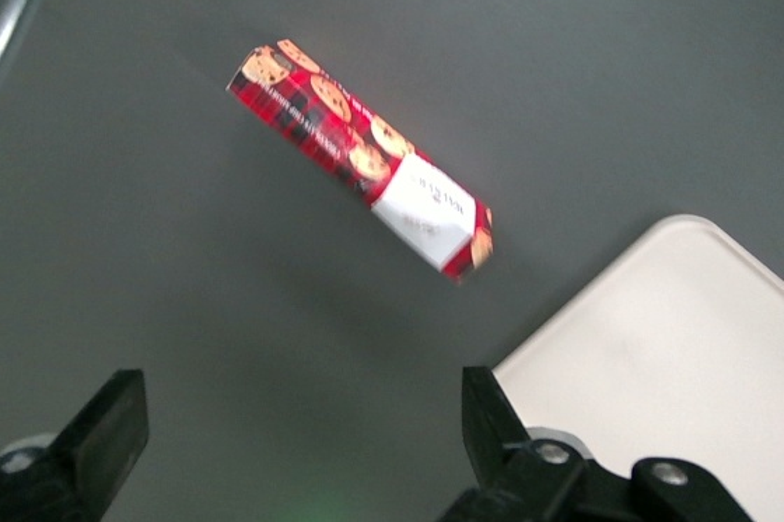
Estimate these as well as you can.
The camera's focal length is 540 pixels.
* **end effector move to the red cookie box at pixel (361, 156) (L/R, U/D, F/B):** Right: 31 millimeters, then up: 39 millimeters, then forward: 272 millimeters
